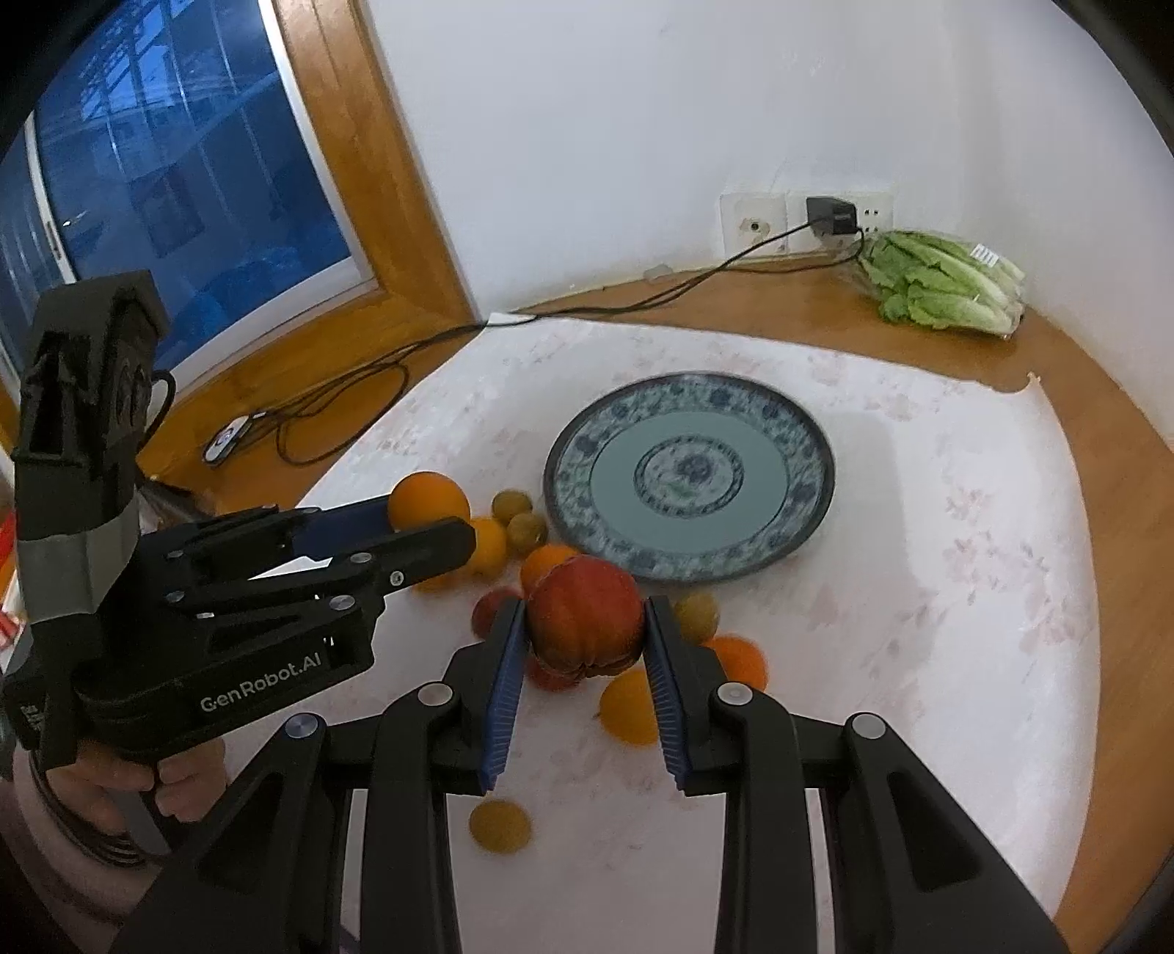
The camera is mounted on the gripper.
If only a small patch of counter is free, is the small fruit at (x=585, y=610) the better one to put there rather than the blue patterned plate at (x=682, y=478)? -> yes
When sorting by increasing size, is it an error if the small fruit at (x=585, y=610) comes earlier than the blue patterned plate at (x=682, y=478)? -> no
